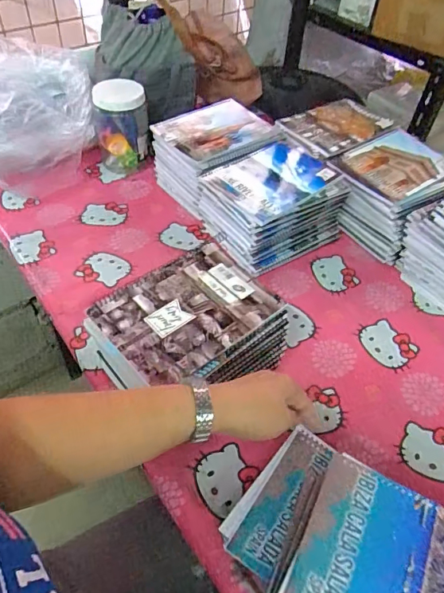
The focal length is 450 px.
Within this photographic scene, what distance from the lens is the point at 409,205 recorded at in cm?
73.3

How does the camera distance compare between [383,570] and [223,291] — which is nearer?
[383,570]

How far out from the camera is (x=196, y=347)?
509 mm

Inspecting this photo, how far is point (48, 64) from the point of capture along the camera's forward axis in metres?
0.870

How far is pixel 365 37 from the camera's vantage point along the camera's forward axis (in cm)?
108.6

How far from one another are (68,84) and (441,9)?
76.4cm

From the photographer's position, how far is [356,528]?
40.4 centimetres

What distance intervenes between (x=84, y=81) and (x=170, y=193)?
264 mm

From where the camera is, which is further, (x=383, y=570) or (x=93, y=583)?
(x=93, y=583)

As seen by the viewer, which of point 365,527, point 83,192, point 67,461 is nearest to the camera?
point 67,461

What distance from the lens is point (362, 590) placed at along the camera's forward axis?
0.374 m

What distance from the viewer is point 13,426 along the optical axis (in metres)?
0.346

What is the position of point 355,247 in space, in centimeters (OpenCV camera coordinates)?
(23.6, -8.7, 80.2)

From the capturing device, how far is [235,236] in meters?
0.739

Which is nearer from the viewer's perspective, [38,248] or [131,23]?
[38,248]

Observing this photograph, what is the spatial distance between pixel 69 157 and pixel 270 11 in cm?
72.6

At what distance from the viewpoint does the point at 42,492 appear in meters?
0.356

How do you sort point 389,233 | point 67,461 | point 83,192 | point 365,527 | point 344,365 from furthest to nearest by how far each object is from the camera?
1. point 83,192
2. point 389,233
3. point 344,365
4. point 365,527
5. point 67,461

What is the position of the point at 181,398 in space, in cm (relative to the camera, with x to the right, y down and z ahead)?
(-3.5, 8.9, 39.6)

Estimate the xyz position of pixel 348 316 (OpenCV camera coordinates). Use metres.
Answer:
(0.198, 0.032, 0.707)

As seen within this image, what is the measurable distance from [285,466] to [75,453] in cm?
23.2

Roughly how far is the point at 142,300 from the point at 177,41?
0.622 metres

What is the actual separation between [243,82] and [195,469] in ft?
2.796
